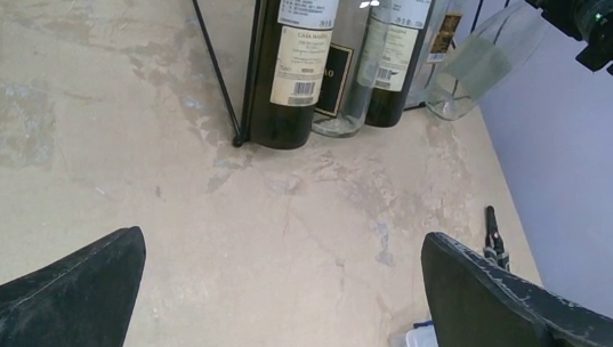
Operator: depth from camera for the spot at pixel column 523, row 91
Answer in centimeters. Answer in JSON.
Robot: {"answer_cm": 87.7}
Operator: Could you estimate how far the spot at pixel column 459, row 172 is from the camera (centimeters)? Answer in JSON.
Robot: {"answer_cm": 78.5}
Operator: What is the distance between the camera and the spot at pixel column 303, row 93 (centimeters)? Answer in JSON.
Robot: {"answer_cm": 49.1}
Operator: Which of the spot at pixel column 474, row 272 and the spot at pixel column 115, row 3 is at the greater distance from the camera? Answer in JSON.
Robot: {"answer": "spot at pixel column 115, row 3"}
